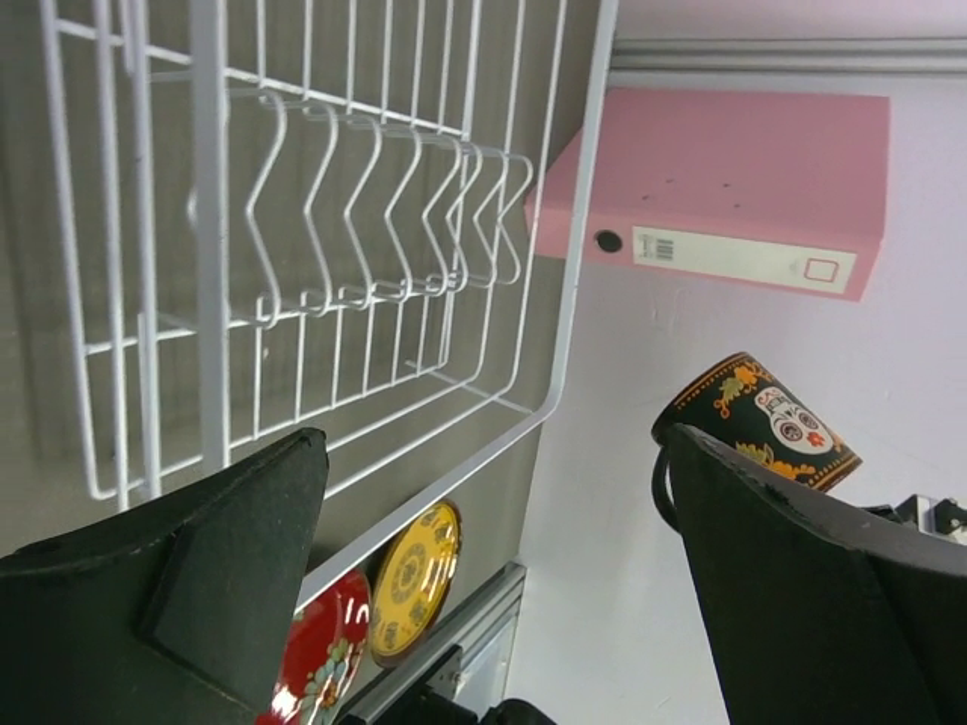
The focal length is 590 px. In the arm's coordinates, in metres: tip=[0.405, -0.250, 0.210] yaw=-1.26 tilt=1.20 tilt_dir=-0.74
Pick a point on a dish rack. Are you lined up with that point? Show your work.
Dish rack: pixel (343, 230)
Spot straight below the gripper: (50, 341)
Error right in the image ≈ 0.173 m
Error up in the image ≈ 0.015 m
Image right, in the arm's axes = (cos(yaw), sin(yaw)) = (cos(-1.26), sin(-1.26)) = (0.306, -0.952)
Image up, in the arm's axes = (-sin(yaw), cos(yaw)) = (0.952, 0.306)
Move = error right · image right + error up · image up = 0.173 · (0.306, -0.952) + 0.015 · (0.952, 0.306) = (0.067, -0.160) m
Target = tip + move = (0.405, -0.250) + (0.067, -0.160) = (0.472, -0.410) m
Distance to move = √(0.067² + (-0.160)²) = 0.173 m
Lined up (within 0.02 m)? 0.173 ≥ 0.02, so no
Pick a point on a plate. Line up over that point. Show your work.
Plate: pixel (411, 589)
Spot straight below the gripper: (50, 341)
Error right in the image ≈ 0.236 m
Error up in the image ≈ -0.327 m
Image right, in the arm's axes = (cos(yaw), sin(yaw)) = (cos(-1.26), sin(-1.26)) = (0.306, -0.952)
Image up, in the arm's axes = (-sin(yaw), cos(yaw)) = (0.952, 0.306)
Move = error right · image right + error up · image up = 0.236 · (0.306, -0.952) + (-0.327) · (0.952, 0.306) = (-0.239, -0.325) m
Target = tip + move = (0.405, -0.250) + (-0.239, -0.325) = (0.166, -0.575) m
Distance to move = √((-0.239)² + (-0.325)²) = 0.403 m
Lined up already (within 0.02 m)? 0.403 ≥ 0.02, so no
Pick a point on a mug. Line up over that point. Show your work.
Mug: pixel (736, 401)
Spot straight below the gripper: (50, 341)
Error right in the image ≈ 0.288 m
Error up in the image ≈ -0.107 m
Image right, in the arm's axes = (cos(yaw), sin(yaw)) = (cos(-1.26), sin(-1.26)) = (0.306, -0.952)
Image up, in the arm's axes = (-sin(yaw), cos(yaw)) = (0.952, 0.306)
Move = error right · image right + error up · image up = 0.288 · (0.306, -0.952) + (-0.107) · (0.952, 0.306) = (-0.014, -0.307) m
Target = tip + move = (0.405, -0.250) + (-0.014, -0.307) = (0.391, -0.557) m
Distance to move = √((-0.014)² + (-0.307)²) = 0.307 m
Lined up already (within 0.02 m)? 0.307 ≥ 0.02, so no
